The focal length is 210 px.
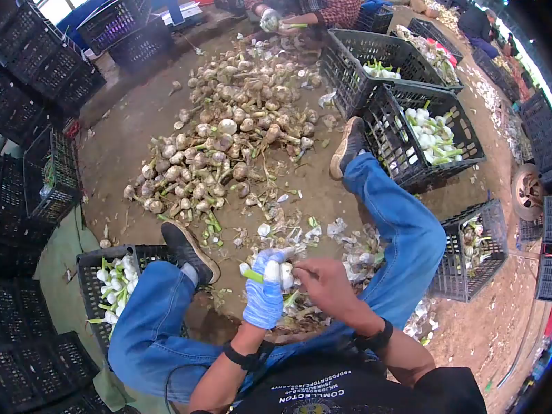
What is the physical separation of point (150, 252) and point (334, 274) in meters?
0.545

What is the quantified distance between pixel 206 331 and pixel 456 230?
0.938m

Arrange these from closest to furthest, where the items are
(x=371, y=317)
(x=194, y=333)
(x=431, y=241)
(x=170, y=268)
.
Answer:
1. (x=371, y=317)
2. (x=431, y=241)
3. (x=170, y=268)
4. (x=194, y=333)

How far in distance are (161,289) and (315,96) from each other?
90.2 cm

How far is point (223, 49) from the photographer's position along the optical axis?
2.924ft

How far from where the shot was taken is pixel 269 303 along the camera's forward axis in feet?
1.015

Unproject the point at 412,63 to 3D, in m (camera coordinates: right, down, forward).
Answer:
(0.706, -0.725, 0.718)

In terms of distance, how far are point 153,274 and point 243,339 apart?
0.323 metres

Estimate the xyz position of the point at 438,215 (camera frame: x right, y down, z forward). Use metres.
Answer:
(0.732, 0.030, 0.748)

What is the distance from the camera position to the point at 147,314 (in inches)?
13.69

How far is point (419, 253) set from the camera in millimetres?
396

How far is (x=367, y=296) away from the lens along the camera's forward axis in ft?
1.407

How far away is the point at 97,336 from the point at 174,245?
0.462 meters

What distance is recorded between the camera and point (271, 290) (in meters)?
0.307

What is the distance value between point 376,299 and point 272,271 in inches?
10.78

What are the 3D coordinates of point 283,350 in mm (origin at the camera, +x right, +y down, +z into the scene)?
(25, 338, 420)

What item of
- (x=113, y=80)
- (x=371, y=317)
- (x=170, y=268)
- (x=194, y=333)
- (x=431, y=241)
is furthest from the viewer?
(x=113, y=80)

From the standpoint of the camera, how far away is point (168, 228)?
63.9cm

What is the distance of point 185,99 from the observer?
82.7 cm

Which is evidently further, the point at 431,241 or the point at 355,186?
the point at 355,186

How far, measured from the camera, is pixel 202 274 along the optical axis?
610 mm

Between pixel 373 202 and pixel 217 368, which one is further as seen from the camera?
pixel 373 202
